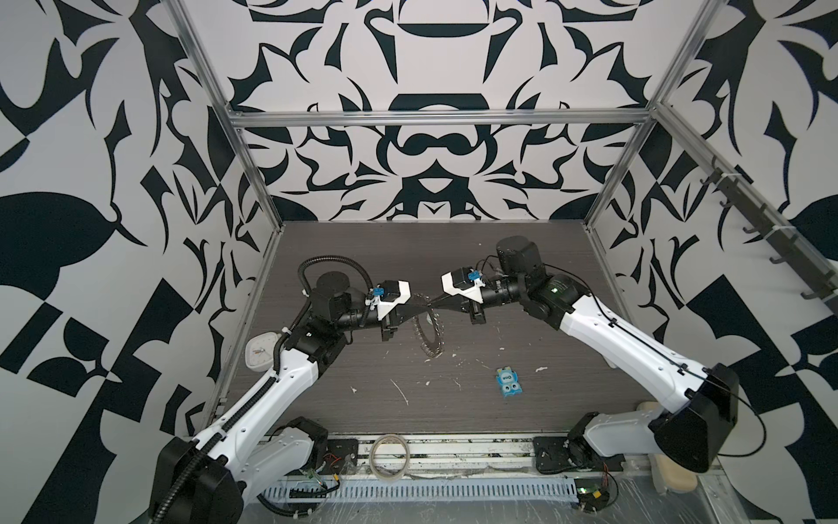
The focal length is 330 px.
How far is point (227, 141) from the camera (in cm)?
97.6
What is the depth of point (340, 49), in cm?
82.3
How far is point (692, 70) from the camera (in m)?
0.81
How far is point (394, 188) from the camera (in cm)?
115.3
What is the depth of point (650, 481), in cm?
72.0
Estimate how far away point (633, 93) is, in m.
0.91
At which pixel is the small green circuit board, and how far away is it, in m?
(589, 492), 0.721 m
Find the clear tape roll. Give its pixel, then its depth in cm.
(386, 478), 71.3 cm
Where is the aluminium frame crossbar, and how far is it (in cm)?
(234, 117), 92.8 cm
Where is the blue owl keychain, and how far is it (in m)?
(508, 380), 0.850 m
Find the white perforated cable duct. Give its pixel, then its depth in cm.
(349, 489), 71.7 cm
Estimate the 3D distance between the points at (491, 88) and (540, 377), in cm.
78.4
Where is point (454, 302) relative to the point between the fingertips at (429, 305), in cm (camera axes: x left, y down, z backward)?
-4.5, -1.2, 4.1
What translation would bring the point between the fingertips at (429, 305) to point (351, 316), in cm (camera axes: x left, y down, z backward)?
14.8, 1.5, 4.4
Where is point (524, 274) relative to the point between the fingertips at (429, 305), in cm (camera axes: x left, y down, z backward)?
-16.1, -6.6, 9.0
